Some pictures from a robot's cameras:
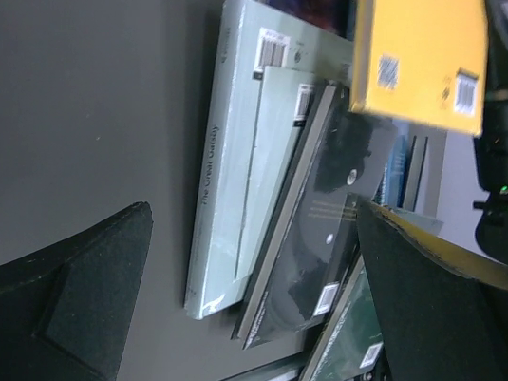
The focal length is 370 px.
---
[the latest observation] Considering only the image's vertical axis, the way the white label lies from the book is down.
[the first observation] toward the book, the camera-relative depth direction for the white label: closer
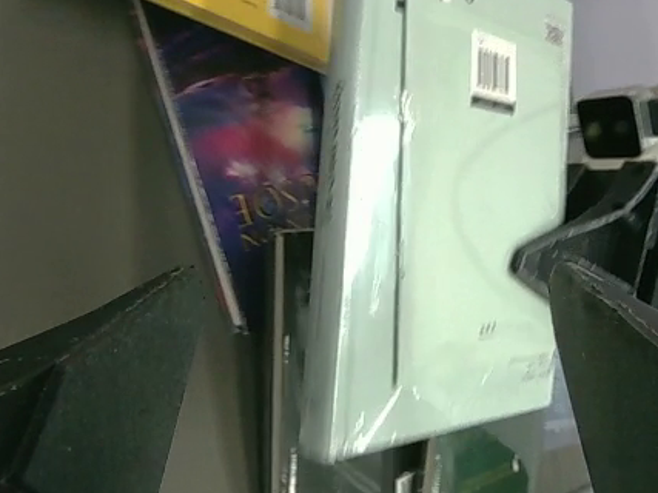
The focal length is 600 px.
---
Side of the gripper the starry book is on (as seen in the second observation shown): left
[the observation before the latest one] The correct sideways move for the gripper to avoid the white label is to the left.
